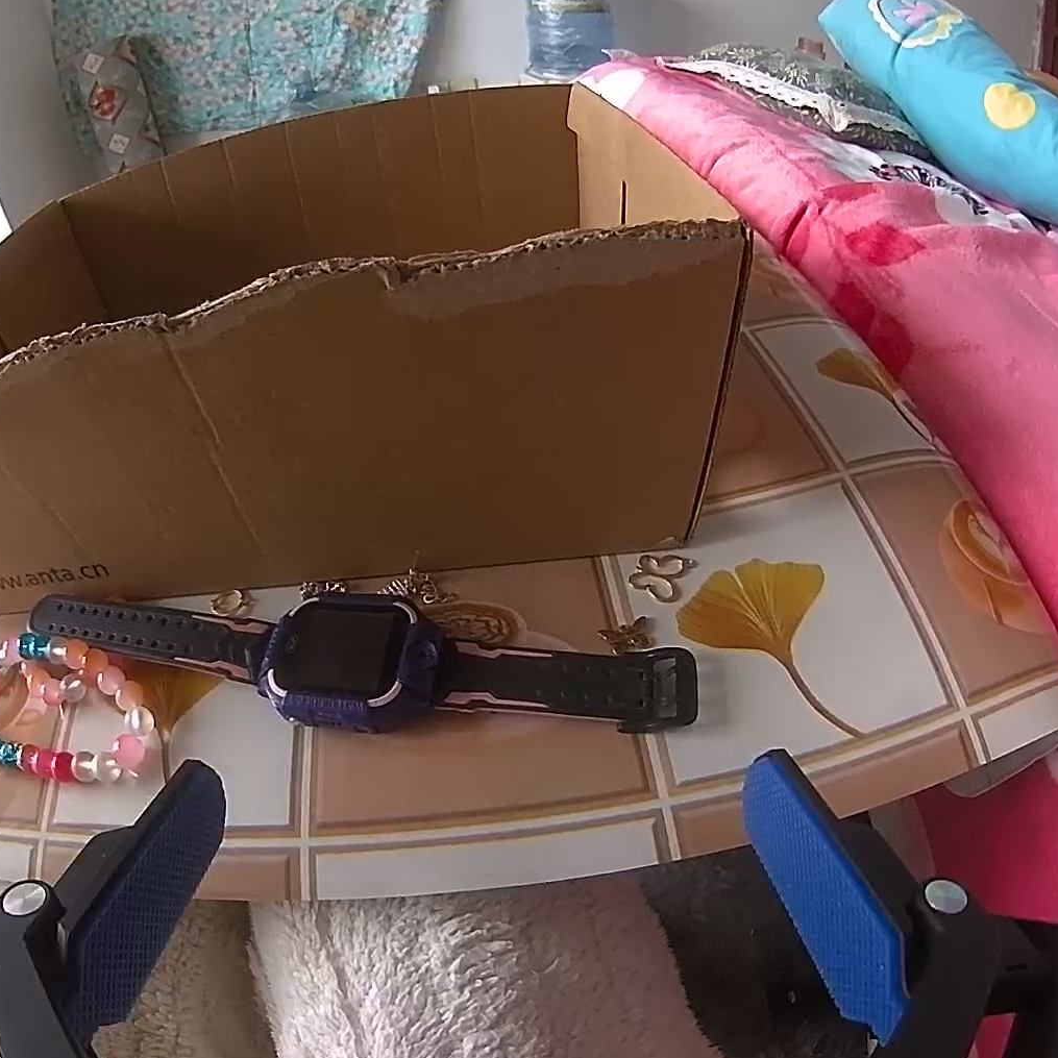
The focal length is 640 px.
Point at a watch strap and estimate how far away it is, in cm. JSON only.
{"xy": [643, 690], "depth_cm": 17.3}
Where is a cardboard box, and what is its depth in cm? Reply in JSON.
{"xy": [221, 370], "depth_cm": 14.4}
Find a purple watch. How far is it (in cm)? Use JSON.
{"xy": [360, 662], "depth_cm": 17.9}
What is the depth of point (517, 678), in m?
0.180
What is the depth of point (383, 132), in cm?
27.1
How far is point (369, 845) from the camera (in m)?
0.161
